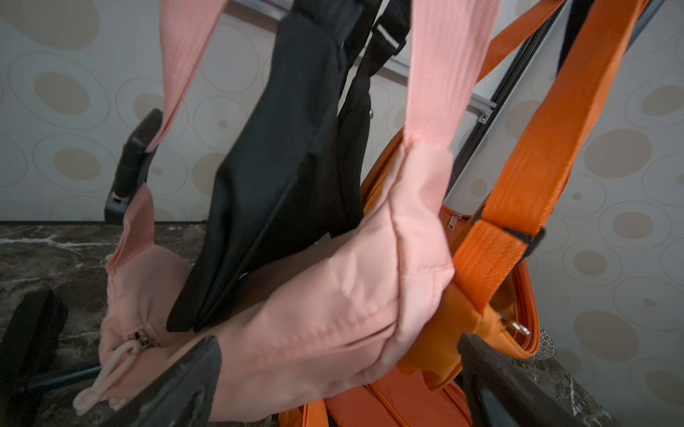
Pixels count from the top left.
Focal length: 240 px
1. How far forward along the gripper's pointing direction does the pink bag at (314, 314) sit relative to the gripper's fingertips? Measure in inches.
0.5 inches
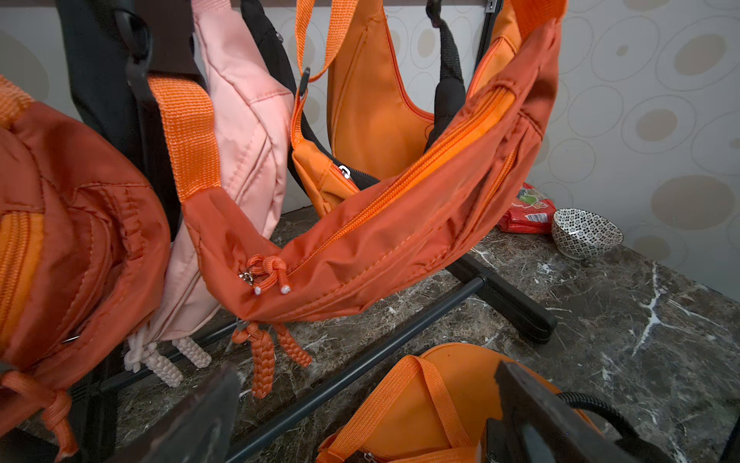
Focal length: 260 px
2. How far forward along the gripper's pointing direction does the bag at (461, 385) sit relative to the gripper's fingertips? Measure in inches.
5.9 inches
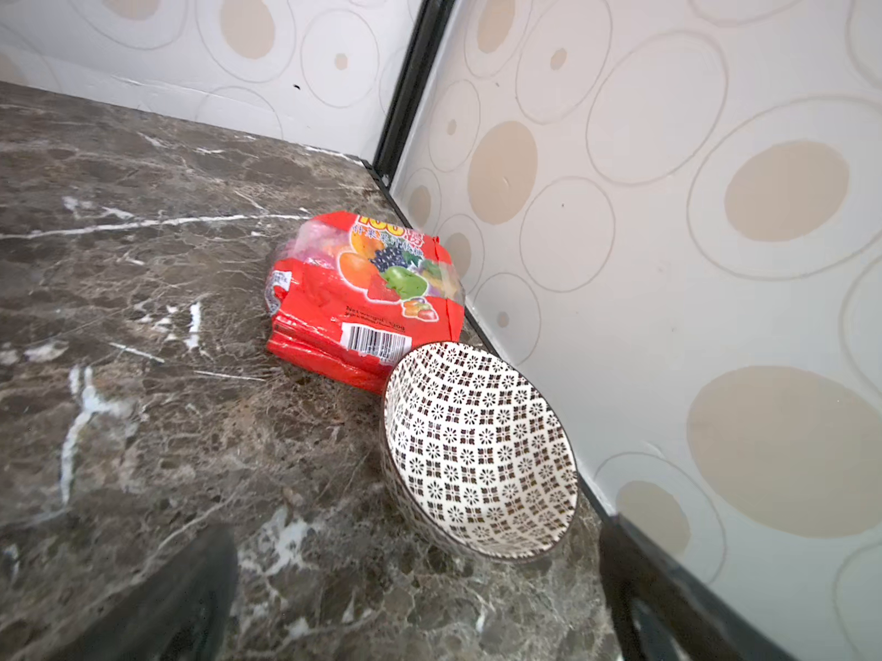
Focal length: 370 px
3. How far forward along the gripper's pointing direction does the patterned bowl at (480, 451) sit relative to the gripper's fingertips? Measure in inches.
4.8 inches
